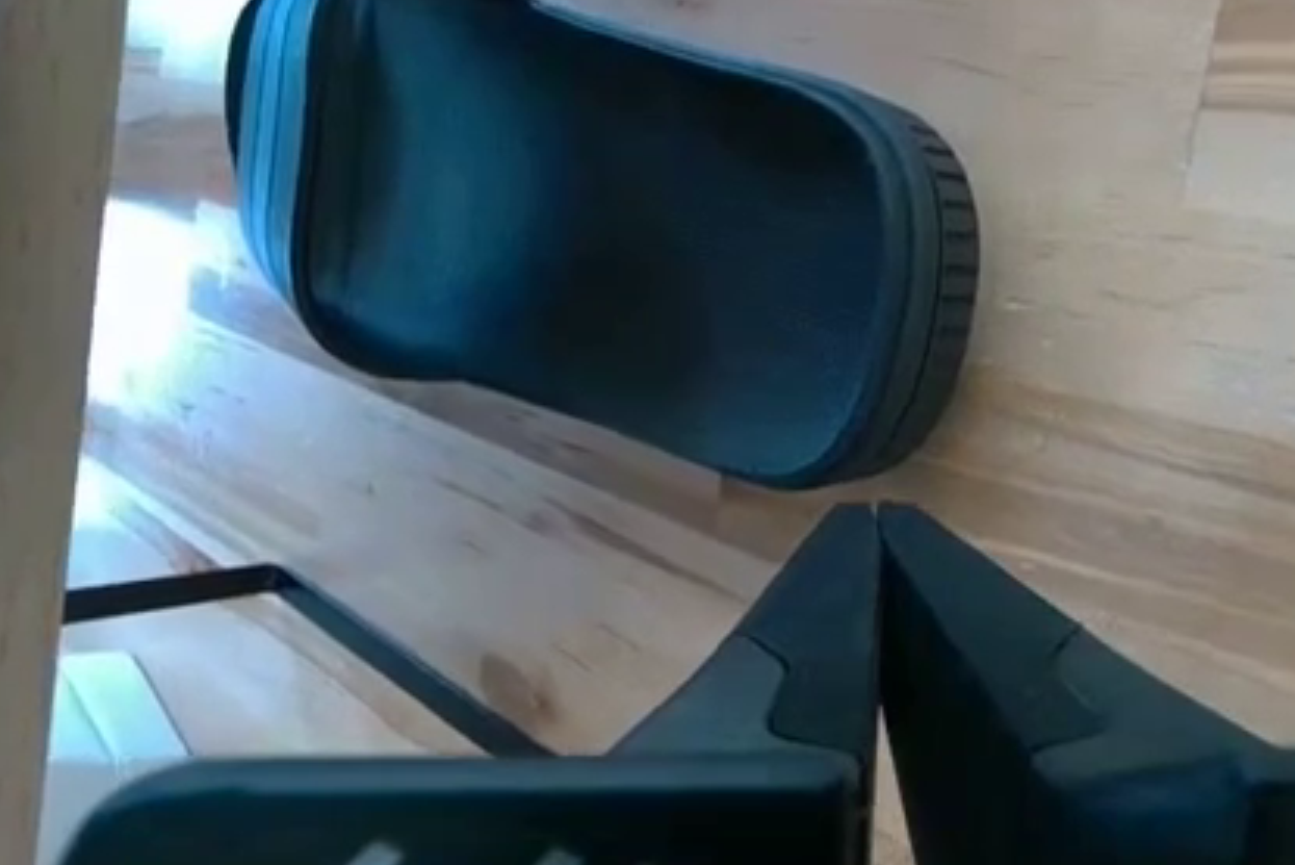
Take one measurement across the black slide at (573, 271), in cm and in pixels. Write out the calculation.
Real size ~ 8.5 cm
Endpoints: (530, 402), (651, 38)
Size in pixels = sqrt((651 - 530)**2 + (402 - 38)**2) = 384 px
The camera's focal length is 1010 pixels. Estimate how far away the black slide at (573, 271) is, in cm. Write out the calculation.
Distance from the camera = focal length * real size / size in pixels = 1010 * 8.5 / 384 = 22.4 cm
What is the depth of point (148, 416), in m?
0.42
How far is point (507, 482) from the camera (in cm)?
28.0
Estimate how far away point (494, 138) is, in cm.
24.8
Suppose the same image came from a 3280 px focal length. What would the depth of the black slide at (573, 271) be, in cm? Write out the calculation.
Distance from the camera = focal length * real size / size in pixels = 3280 * 8.5 / 384 = 72.6 cm
